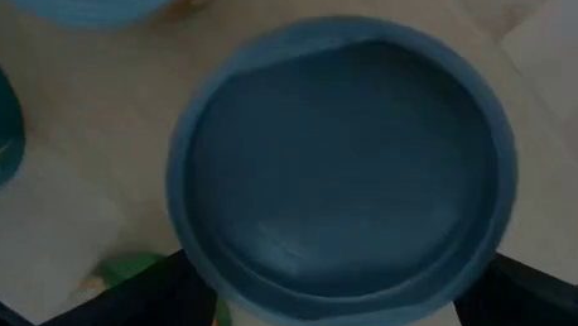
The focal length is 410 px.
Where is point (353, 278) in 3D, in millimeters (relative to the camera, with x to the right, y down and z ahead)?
(14, 24, 84)

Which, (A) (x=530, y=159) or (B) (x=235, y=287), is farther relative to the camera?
(A) (x=530, y=159)

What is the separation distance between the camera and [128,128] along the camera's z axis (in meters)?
0.131

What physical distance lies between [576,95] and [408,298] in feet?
0.435

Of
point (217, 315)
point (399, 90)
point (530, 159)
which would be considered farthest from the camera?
point (217, 315)

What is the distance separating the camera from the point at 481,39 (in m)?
0.116

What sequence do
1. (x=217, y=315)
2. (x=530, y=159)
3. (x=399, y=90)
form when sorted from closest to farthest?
(x=399, y=90)
(x=530, y=159)
(x=217, y=315)

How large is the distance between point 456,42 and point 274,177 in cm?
7.0

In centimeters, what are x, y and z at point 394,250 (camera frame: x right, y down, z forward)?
(2.2, 1.8, 8.3)

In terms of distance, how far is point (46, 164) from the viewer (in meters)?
0.139

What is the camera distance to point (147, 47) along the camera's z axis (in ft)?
0.404

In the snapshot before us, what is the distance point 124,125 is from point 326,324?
0.294ft

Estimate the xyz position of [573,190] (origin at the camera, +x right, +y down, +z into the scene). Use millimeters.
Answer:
(92, 9, 128)

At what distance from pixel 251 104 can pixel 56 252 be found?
0.373 ft

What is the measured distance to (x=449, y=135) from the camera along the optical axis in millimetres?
79

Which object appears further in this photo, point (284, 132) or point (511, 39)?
point (511, 39)

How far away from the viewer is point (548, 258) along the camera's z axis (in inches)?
5.40

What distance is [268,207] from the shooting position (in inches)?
3.34

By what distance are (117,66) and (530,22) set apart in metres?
0.146

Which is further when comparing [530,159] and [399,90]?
[530,159]

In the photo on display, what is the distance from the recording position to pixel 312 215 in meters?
0.085

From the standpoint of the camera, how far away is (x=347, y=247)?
0.084 meters
